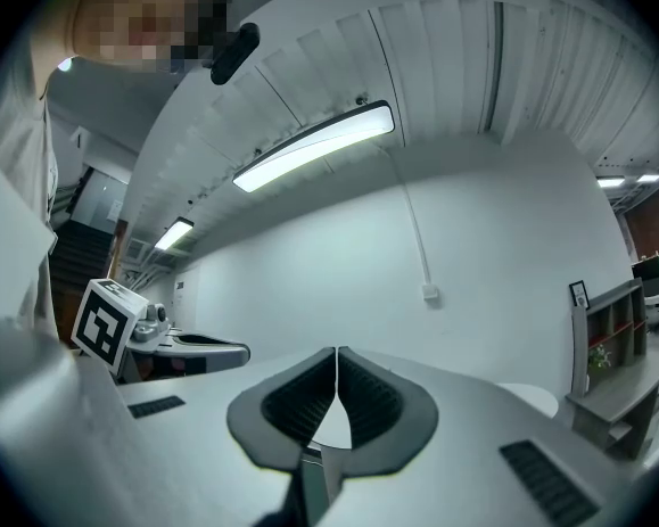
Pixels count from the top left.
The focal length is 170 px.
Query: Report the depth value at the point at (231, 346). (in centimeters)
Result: 17.9
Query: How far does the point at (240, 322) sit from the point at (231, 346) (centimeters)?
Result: 176.7
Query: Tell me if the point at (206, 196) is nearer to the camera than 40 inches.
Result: No
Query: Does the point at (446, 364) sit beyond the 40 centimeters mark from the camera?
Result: Yes
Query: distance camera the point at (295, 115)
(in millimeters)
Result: 1016
